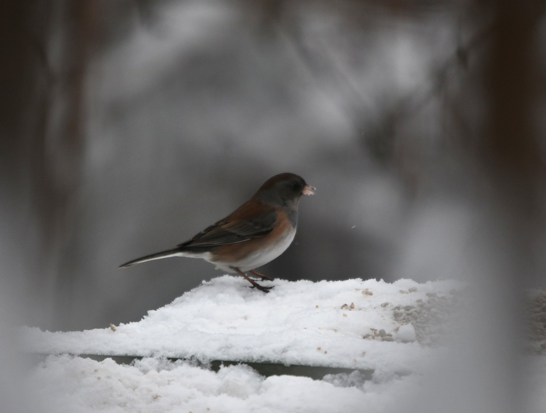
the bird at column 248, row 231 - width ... 2.3 in
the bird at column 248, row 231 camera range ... 21.3 in
